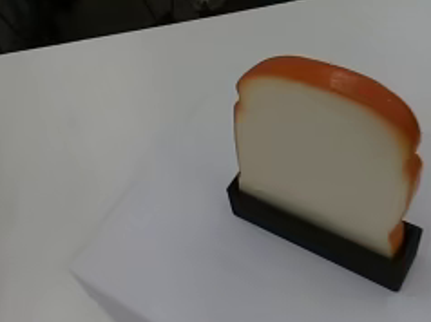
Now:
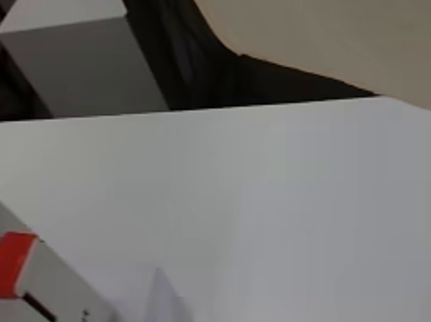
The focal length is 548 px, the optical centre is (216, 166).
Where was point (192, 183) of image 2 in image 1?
out of view
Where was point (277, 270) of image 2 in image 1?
[38, 170]
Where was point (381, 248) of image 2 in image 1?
[115, 140]
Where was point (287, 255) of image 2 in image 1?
[45, 159]
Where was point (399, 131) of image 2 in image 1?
[129, 55]
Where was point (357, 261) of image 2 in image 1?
[98, 152]
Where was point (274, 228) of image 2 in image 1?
[35, 141]
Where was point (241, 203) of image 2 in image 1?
[8, 127]
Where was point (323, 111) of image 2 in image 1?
[73, 48]
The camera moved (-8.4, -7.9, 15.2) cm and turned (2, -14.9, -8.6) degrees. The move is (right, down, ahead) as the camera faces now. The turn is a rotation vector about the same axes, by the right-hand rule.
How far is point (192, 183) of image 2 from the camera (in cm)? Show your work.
Match in image 1: out of view, so can't triangulate
Estimated depth: about 55.3 cm
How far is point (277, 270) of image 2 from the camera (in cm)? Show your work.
Match in image 1: (38, 170)
Lens distortion: small
With the camera's turn undone = (38, 170) rotated by (-2, 14.9, 8.6) degrees = (186, 174)
Shift in y = 174 - 270 = -96 px
Pixels from centre = 174 - 166 = 8 px
Depth = (focal length * move down - pixels from centre * move ahead) / shift = (548 * (-7.9) - 8 * 15.2) / (-96) = (-4329.2 - 121.6) / (-96) = -4450.8 / (-96) = 46.4 cm
